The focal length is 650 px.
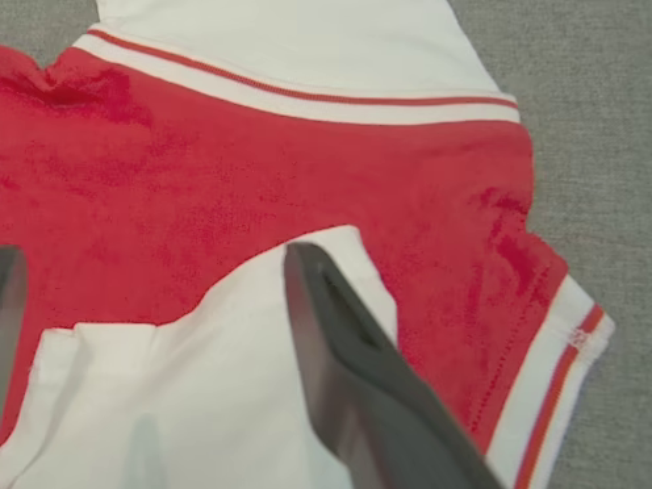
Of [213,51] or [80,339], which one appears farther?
[213,51]

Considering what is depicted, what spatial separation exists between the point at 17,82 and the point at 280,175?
0.366 feet

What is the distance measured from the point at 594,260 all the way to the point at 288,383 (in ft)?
0.348

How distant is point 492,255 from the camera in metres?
0.219

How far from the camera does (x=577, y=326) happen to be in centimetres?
21.3

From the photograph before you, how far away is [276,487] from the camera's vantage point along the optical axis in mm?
182

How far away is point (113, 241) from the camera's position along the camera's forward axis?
21.7 cm

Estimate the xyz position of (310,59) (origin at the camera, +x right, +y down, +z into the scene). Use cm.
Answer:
(-0.6, -7.0, 25.3)

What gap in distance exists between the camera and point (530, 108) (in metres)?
0.253

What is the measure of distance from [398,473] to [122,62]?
20.7cm

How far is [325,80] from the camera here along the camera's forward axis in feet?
0.817

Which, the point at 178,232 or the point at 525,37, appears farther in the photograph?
the point at 525,37

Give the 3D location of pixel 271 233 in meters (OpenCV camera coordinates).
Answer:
(-0.018, -0.004, 0.222)

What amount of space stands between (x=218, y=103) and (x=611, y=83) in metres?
0.136

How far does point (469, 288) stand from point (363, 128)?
0.215 ft

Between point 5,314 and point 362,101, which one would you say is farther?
point 362,101

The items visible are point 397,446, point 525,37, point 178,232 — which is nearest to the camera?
point 397,446

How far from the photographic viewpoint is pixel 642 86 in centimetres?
26.1

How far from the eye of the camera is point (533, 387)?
0.683ft

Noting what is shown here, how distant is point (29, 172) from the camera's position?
0.225 m

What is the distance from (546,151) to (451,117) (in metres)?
0.032

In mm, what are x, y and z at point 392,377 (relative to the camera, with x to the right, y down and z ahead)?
(7, 16, 85)

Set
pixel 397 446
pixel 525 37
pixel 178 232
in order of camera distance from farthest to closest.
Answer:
pixel 525 37 > pixel 178 232 > pixel 397 446
